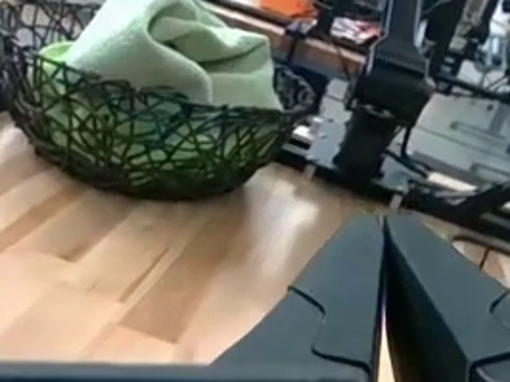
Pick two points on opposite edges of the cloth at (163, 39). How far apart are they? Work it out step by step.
True size: about 18.7 cm
Edges: (93, 21), (273, 67)
Size in pixels = sqrt((273 - 93)^2 + (67 - 21)^2) = 186 px
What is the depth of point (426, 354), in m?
0.077
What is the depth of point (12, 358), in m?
0.334
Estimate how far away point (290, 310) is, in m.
0.069
